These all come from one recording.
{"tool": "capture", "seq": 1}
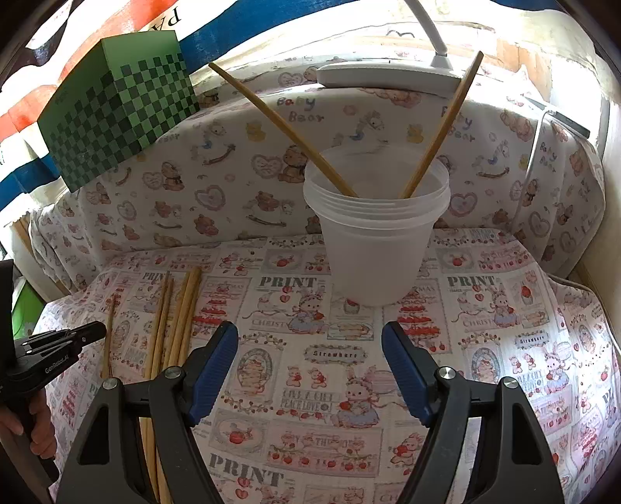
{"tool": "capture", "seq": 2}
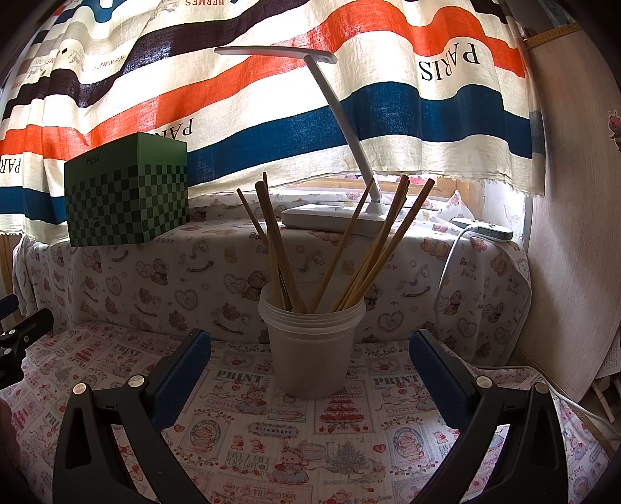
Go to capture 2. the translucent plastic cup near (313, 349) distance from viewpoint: 18 centimeters.
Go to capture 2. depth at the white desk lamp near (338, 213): 26 centimeters.
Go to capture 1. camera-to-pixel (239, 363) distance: 17 centimeters.
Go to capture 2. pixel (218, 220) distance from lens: 35 centimeters.
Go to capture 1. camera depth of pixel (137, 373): 16 centimeters.
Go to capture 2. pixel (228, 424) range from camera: 17 centimeters.
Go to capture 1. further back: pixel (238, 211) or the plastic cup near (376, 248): Pixel (238, 211).
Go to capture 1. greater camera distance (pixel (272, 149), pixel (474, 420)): Pixel (272, 149).
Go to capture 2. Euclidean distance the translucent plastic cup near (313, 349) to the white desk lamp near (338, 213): 15 centimeters.
